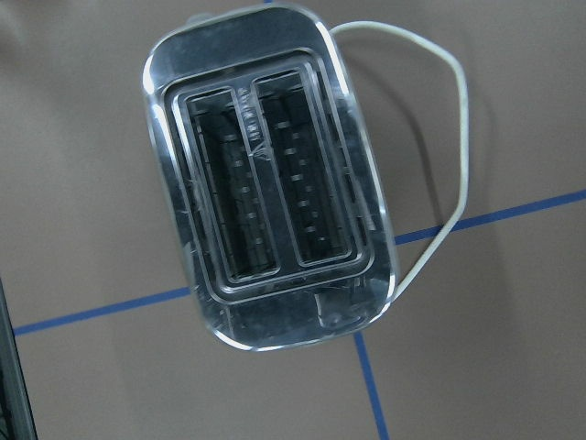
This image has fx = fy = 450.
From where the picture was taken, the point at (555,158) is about 48.7 cm away.
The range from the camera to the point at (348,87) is 32.0 cm.
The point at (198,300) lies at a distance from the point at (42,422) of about 34.6 cm.
